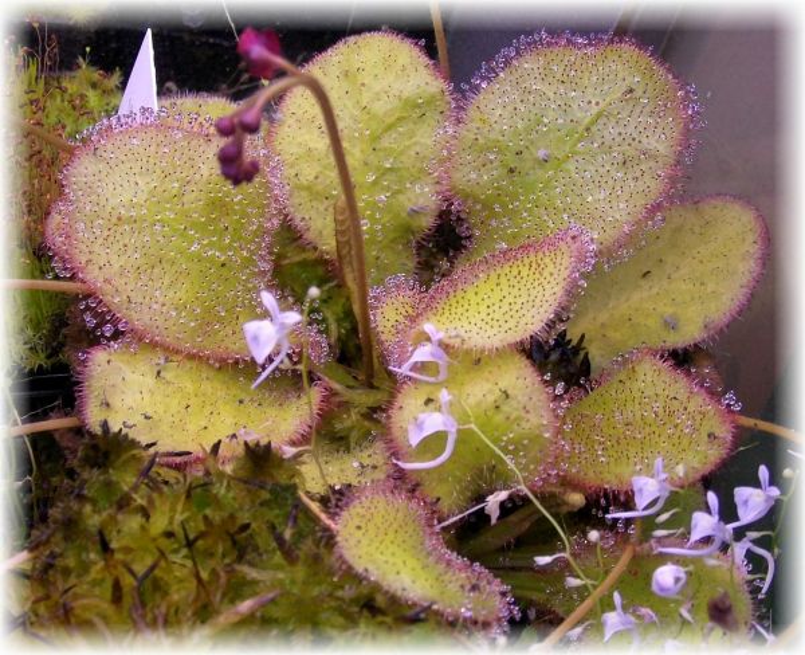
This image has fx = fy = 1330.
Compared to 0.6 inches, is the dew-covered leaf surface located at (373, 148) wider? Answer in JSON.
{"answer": true}

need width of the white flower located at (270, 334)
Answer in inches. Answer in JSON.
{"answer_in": 0.3}

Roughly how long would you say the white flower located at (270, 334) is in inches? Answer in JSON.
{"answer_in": 0.5}

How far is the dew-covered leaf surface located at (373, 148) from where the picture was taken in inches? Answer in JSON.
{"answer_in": 9.1}

